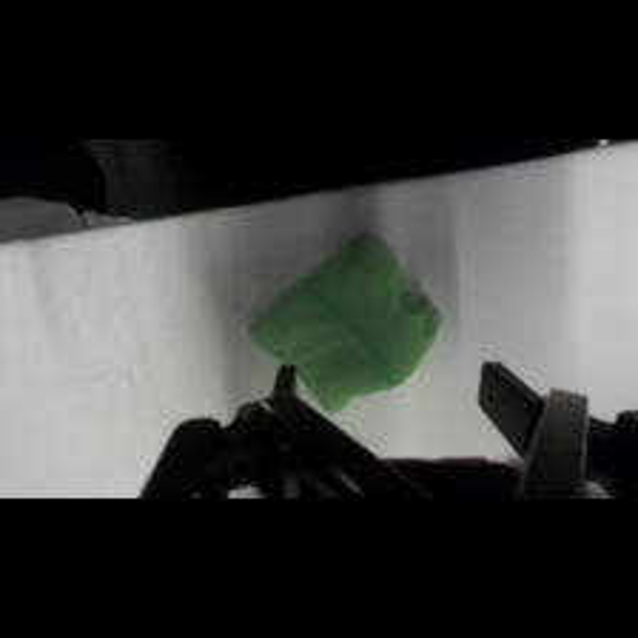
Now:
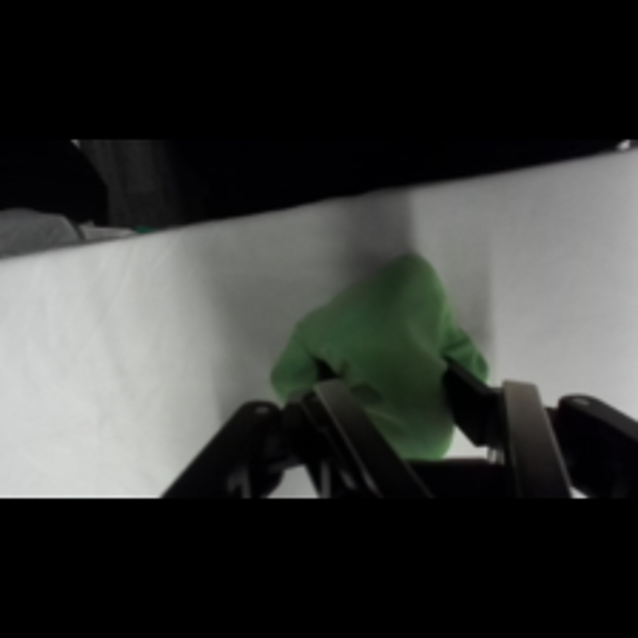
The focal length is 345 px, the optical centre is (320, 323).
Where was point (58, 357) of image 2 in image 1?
[97, 315]
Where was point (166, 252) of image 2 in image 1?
[184, 232]
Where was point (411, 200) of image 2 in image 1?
[379, 195]
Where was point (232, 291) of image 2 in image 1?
[236, 265]
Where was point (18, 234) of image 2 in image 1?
[26, 221]
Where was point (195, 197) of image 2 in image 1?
[192, 188]
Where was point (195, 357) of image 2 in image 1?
[206, 317]
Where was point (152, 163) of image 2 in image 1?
[150, 154]
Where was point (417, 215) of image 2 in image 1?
[382, 206]
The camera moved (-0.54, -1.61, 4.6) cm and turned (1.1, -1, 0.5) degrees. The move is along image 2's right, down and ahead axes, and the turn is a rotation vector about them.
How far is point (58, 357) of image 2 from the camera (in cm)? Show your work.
In image 1: (97, 315)
Lens distortion: small
With the camera's turn undone = (97, 315) rotated by (-1.1, 1, -0.5) degrees = (105, 324)
Disparity in x = 105 - 58 = 47 px
Pixels from centre = 105 - 320 = -215 px
Depth = (focal length × move right - pixels from centre × move ahead) / disparity = (345 × (-0.54) - (-215) × 4.6) / 47 = (-186.3 - (-989)) / 47 = 802.7 / 47 = 17.1 cm
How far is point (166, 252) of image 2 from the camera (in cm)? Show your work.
In image 1: (184, 232)
Lens distortion: small
With the camera's turn undone = (184, 232) rotated by (-1.1, 1, -0.5) degrees = (191, 241)
Disparity in x = 191 - 166 = 25 px
Pixels from centre = 191 - 320 = -129 px
Depth = (focal length × move right - pixels from centre × move ahead) / disparity = (345 × (-0.54) - (-129) × 4.6) / 25 = (-186.3 - (-593.4)) / 25 = 407.1 / 25 = 16.3 cm
